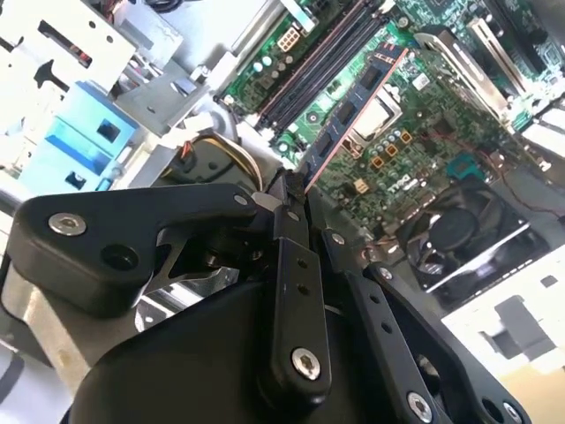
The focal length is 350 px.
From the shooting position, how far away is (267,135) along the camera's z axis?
343 millimetres

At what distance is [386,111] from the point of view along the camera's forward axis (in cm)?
34.2

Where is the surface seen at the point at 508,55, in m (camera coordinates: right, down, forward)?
(0.205, -0.141, 0.312)

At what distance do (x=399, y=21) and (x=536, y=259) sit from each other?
225 millimetres

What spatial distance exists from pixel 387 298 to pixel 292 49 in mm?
273

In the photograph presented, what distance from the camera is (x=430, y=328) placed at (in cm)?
9.6

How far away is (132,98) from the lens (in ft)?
0.73

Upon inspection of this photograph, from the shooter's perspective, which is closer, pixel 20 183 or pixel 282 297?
pixel 282 297

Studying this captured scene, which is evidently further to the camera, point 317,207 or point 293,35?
point 293,35

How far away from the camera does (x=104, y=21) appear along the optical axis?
0.594 ft

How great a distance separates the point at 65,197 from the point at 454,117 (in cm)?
36.4

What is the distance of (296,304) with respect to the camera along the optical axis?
0.250ft

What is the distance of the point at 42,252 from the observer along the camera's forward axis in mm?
63

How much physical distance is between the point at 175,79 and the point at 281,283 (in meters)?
0.28

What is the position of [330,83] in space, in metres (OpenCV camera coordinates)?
(0.047, -0.123, 0.334)

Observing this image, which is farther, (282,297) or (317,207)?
(317,207)

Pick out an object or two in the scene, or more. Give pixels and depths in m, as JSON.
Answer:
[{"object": "ram", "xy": [353, 106], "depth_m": 0.150}]

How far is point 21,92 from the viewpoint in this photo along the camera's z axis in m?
0.20
